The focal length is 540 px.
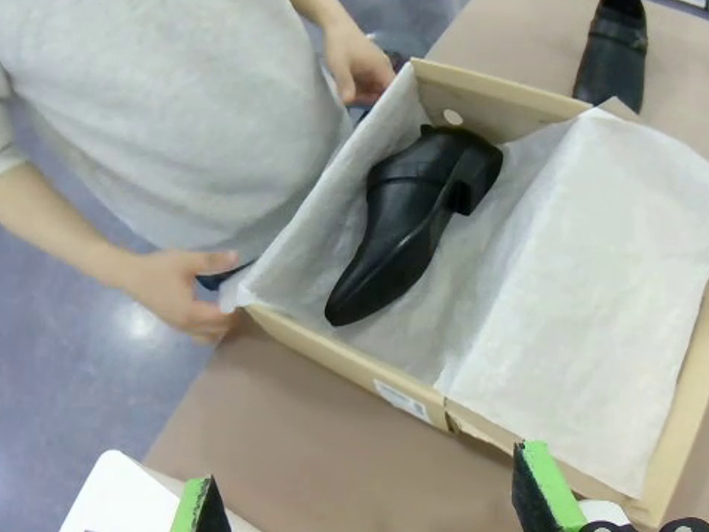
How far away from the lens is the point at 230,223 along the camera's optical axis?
0.695 meters

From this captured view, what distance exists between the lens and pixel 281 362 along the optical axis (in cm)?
57.1

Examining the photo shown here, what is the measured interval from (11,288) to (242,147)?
217.8 centimetres

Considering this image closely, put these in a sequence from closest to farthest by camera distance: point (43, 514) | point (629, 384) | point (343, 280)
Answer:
1. point (629, 384)
2. point (343, 280)
3. point (43, 514)

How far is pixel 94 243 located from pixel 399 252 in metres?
0.321

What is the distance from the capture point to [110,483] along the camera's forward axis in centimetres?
40.5

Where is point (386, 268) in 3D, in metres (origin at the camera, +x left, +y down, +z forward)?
(-0.030, 0.003, 0.515)

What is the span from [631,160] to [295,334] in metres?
0.356

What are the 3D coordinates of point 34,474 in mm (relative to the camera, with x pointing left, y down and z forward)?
(1223, 777, 1690)

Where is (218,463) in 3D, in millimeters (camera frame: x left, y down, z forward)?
(145, 207, 532)

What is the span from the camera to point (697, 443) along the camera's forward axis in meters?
0.420

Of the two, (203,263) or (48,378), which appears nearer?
(203,263)

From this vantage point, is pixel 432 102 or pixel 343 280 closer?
pixel 343 280

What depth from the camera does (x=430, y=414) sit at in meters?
0.433

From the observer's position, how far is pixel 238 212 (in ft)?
2.267

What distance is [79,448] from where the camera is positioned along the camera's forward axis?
170.1 centimetres

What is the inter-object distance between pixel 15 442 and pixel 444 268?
2019 millimetres

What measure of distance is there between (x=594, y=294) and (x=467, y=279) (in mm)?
155

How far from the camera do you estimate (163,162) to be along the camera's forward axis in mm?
581

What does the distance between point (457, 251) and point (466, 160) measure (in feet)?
0.327

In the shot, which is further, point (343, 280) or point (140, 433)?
point (140, 433)

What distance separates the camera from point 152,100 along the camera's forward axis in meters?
0.516

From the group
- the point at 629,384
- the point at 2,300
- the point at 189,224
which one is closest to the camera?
the point at 629,384
